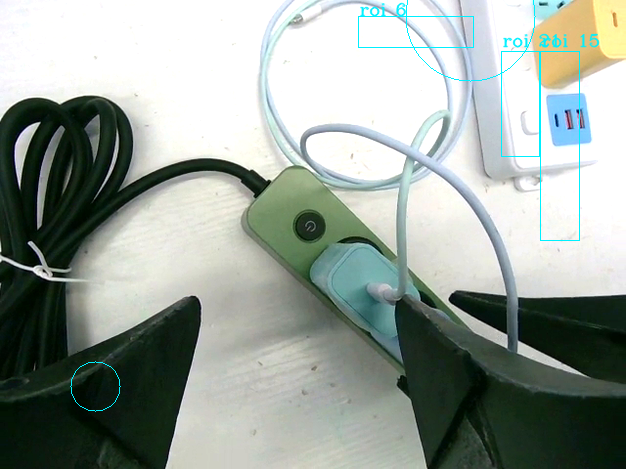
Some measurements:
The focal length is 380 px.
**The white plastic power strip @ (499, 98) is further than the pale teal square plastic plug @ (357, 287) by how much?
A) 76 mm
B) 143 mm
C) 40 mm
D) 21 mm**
A)

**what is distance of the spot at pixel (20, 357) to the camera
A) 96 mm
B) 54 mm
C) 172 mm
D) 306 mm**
C)

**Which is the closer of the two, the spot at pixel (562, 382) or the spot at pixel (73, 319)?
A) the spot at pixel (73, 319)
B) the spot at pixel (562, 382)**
B)

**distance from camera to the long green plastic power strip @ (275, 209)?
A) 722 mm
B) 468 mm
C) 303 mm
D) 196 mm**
D)

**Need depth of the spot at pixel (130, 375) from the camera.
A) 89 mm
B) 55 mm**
A)

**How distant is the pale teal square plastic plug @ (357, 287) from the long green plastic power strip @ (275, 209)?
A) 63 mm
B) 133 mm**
A)

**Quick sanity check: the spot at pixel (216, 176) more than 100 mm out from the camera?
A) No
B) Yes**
B)

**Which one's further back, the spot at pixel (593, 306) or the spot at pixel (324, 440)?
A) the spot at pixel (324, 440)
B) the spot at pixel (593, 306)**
A)

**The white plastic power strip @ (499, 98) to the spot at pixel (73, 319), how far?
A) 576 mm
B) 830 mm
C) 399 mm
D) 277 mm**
D)

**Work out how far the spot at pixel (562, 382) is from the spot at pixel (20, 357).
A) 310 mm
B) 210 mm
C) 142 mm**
B)

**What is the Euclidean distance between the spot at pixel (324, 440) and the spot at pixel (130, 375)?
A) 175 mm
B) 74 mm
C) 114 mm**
A)

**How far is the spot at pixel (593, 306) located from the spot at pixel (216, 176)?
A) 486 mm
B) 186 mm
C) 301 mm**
B)

